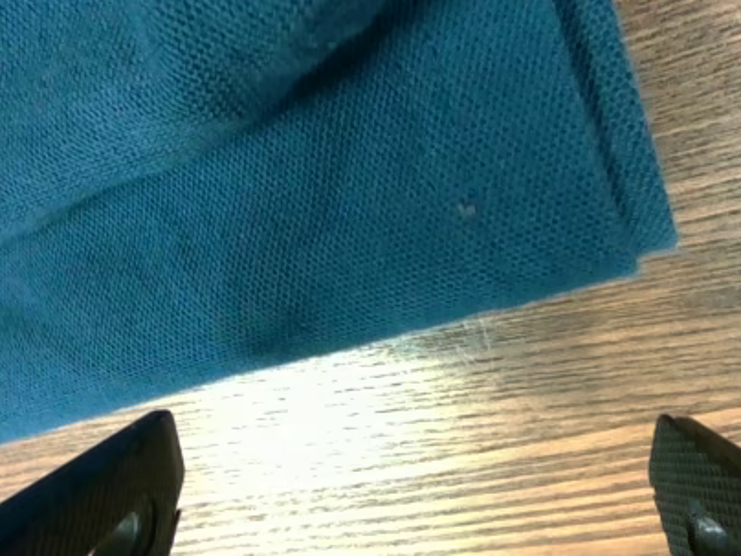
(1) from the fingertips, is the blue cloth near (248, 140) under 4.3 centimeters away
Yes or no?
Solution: no
